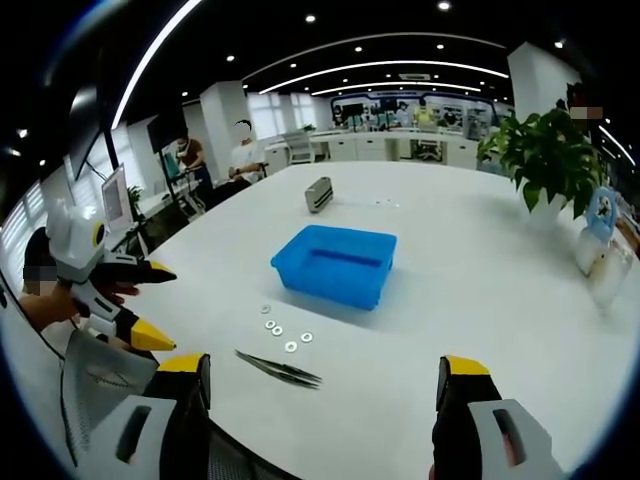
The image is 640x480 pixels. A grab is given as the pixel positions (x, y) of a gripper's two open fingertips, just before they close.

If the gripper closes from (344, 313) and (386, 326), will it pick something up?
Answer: No

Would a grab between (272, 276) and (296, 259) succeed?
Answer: No

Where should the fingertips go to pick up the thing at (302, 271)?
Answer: [[364, 278], [398, 305]]

